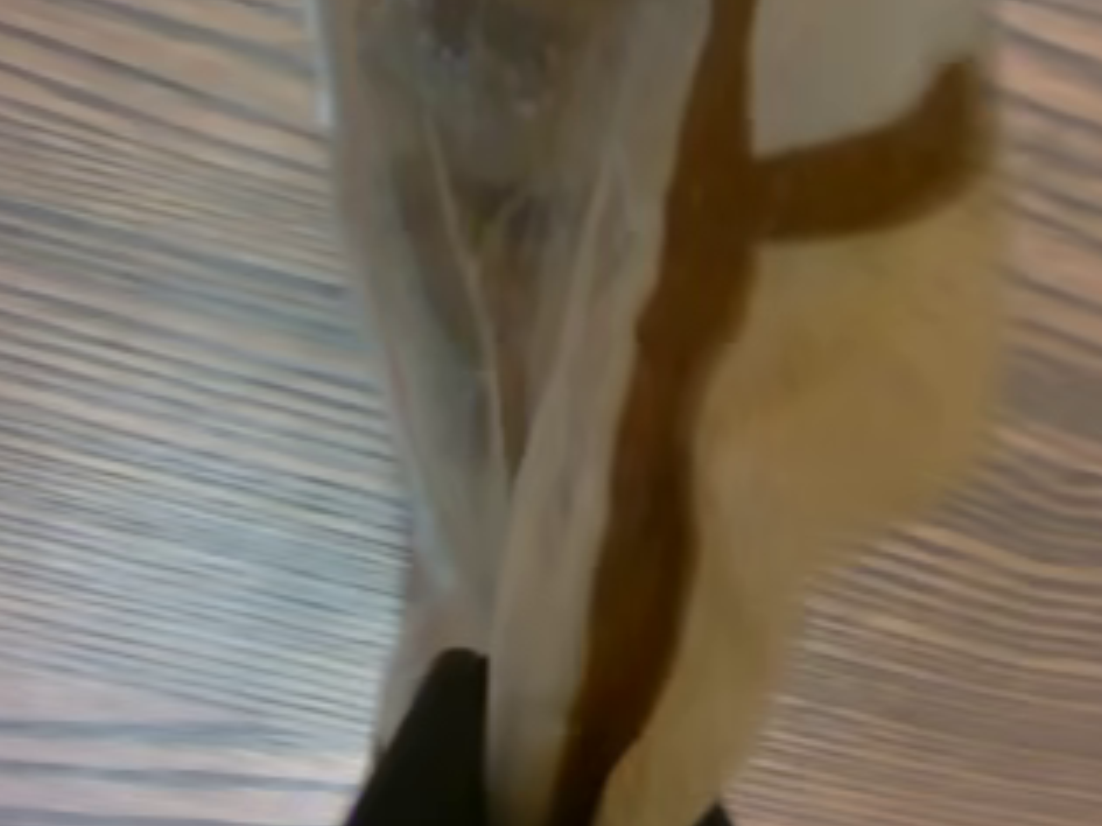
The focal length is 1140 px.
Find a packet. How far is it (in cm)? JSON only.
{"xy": [645, 5], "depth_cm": 17.3}
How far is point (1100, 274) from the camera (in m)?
0.194
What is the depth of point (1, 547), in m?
0.200
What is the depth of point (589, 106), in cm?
17.8
